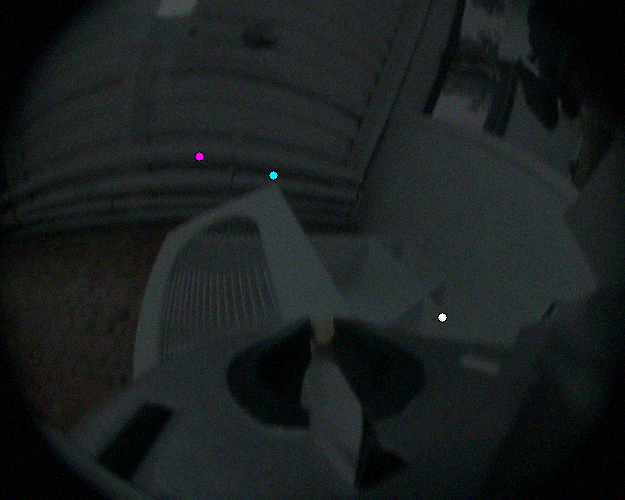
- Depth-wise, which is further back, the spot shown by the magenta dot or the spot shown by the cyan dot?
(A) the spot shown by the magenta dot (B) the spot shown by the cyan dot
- B
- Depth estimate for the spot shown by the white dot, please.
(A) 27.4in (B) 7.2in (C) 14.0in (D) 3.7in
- C
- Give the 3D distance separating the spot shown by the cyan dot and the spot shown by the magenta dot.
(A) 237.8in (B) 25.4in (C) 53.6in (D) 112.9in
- B
